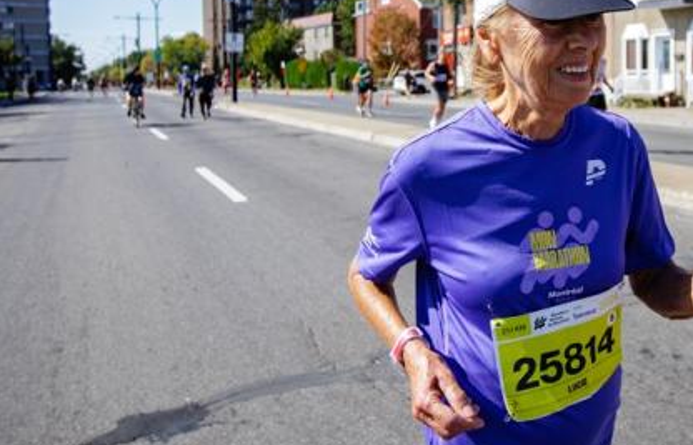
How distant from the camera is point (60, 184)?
12963 millimetres

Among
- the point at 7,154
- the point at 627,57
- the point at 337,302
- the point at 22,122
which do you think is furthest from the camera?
the point at 627,57

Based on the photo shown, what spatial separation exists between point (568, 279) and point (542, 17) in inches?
23.4

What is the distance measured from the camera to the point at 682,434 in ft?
11.7

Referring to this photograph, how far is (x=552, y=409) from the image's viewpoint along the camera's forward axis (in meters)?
1.83

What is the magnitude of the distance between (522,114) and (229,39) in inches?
1361

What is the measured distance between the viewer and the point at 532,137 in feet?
5.99

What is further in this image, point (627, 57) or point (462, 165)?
point (627, 57)

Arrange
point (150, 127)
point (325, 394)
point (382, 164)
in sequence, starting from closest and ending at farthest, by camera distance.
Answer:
point (325, 394), point (382, 164), point (150, 127)

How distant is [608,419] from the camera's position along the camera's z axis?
2.00 metres

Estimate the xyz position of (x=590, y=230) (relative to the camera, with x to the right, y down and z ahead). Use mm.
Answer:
(569, 19, 1826)

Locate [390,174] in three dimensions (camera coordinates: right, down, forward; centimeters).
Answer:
(10, -11, 182)

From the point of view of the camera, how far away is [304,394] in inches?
166

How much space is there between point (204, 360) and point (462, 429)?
3398 mm

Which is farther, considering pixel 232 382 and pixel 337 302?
pixel 337 302

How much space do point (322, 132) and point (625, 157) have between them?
19988 millimetres

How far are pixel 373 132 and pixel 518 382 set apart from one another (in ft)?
56.6

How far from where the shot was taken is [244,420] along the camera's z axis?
3.92 m

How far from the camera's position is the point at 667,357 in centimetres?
452

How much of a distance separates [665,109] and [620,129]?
34.7m

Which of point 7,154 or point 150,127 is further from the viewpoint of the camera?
point 150,127

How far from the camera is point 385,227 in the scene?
73.8 inches

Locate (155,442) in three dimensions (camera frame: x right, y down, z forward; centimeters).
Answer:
(-87, 101, 375)
